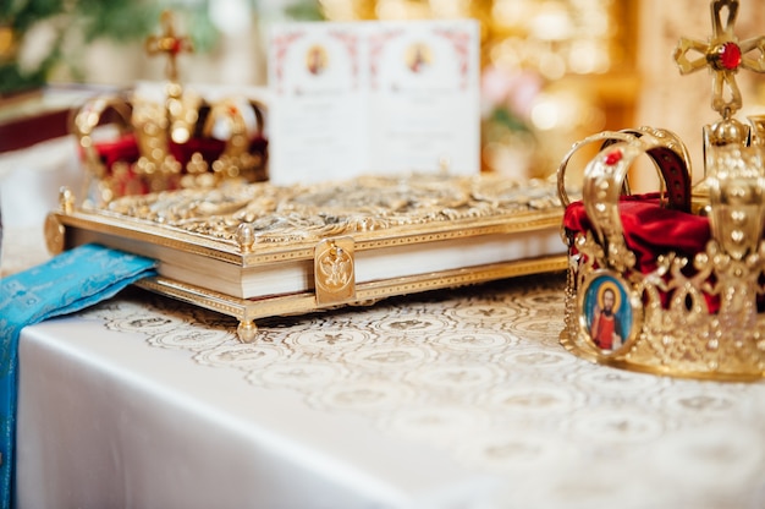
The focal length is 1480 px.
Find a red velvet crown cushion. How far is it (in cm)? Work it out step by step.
Pixel: (649, 229)
Endpoints: (565, 214), (709, 237)
Span in pixels = sqrt((709 - 565)^2 + (237 - 214)^2) = 146 px
True span: about 9.8 cm
Distance from the camera = focal length * true span / span in pixels = 1480 * 9.8 / 146 = 99.3 cm
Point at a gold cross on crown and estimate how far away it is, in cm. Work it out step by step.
Pixel: (169, 45)
Endpoints: (164, 11), (175, 81)
Span in pixels = sqrt((175 - 164)^2 + (81 - 11)^2) = 71 px
True span: about 7.5 cm
Distance from the camera = focal length * true span / span in pixels = 1480 * 7.5 / 71 = 156.3 cm
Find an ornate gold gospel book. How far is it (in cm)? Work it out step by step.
Pixel: (325, 240)
Endpoints: (50, 247), (556, 233)
Span in pixels = sqrt((556 - 50)^2 + (247 - 233)^2) = 506 px
True span: about 39.5 cm
Distance from the camera = focal length * true span / span in pixels = 1480 * 39.5 / 506 = 115.5 cm
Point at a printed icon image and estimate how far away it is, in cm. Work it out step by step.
Pixel: (607, 312)
Endpoints: (603, 274), (611, 350)
Span in pixels = sqrt((611 - 603)^2 + (350 - 274)^2) = 76 px
True span: about 5.2 cm
Distance from the camera = focal length * true span / span in pixels = 1480 * 5.2 / 76 = 101.3 cm
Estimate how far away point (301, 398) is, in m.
0.97
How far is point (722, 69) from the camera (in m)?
1.02
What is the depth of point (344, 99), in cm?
160.8
